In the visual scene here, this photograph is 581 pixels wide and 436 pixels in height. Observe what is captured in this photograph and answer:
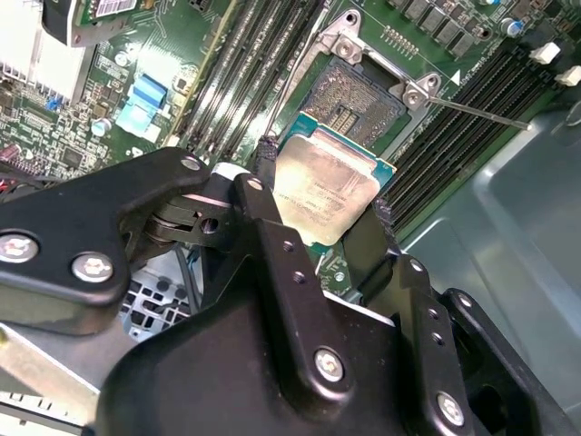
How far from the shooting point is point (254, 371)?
6.1 cm

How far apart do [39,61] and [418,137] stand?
0.704 feet

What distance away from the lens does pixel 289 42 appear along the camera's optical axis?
0.186 metres

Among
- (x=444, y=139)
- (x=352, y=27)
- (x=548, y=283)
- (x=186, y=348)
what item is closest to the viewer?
(x=186, y=348)

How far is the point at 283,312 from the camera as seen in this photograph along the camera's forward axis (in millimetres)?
67

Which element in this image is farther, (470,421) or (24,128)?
(24,128)

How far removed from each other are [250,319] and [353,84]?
0.532ft

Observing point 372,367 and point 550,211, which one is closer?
point 372,367

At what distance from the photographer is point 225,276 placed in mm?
95

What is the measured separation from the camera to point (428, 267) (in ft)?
0.743

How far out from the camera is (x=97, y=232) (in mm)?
67

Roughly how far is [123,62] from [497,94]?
0.207m

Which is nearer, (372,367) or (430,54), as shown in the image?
(372,367)

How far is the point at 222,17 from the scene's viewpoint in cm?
18.2

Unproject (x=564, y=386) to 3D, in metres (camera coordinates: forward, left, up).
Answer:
(0.131, -0.101, -0.063)

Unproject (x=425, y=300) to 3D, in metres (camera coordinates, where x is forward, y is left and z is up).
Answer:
(0.098, -0.037, -0.023)

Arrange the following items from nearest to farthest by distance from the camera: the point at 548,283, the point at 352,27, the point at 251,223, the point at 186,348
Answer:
the point at 186,348 < the point at 251,223 < the point at 548,283 < the point at 352,27

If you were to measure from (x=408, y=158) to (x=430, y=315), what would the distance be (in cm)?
14.5

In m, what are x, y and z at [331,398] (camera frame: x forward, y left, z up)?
(0.057, -0.007, -0.029)

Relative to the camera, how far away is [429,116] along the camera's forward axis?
0.207 m

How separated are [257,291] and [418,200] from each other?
7.33 inches

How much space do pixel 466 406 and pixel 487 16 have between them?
0.184m

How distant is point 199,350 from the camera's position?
0.059 metres
